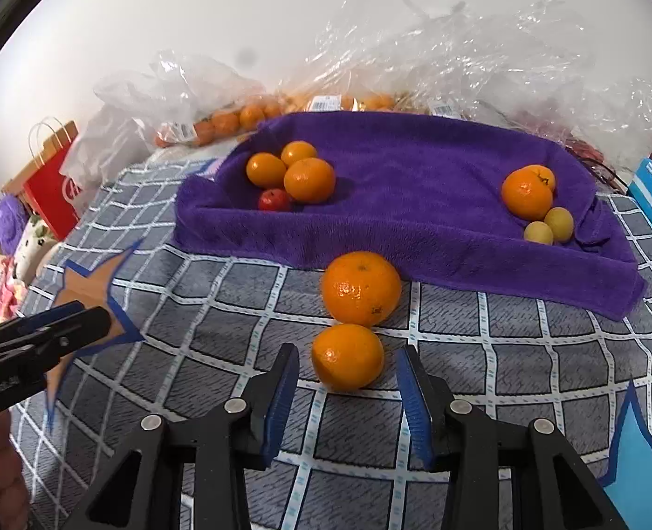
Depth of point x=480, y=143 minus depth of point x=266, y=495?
6.7 in.
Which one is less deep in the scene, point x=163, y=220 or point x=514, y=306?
Point x=514, y=306.
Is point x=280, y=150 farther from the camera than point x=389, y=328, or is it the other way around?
Point x=280, y=150.
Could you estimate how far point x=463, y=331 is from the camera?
5.7 in.
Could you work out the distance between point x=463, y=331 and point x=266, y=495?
5.2 in.
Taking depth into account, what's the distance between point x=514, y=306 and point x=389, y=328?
3.2 in.
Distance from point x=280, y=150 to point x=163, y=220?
5.5 in.
